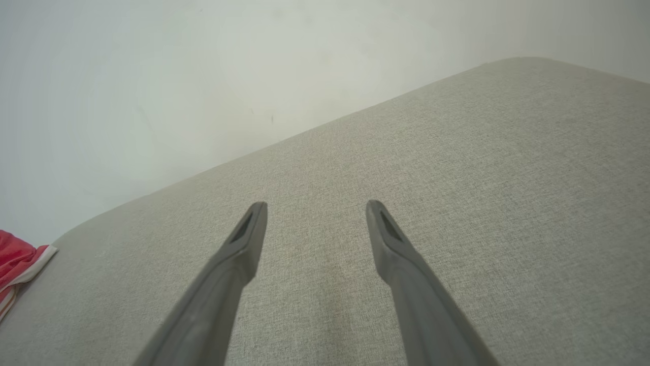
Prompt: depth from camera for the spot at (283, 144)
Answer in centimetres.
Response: I'd estimate 43.3 centimetres.

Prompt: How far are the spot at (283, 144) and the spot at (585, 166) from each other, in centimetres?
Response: About 37.9 centimetres.

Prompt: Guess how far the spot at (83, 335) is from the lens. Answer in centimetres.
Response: I'd estimate 23.6 centimetres.

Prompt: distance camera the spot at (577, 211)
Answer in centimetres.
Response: About 16.1 centimetres.

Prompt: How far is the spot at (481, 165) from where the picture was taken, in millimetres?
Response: I'd estimate 219 millimetres.

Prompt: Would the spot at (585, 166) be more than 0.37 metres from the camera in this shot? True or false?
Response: False.

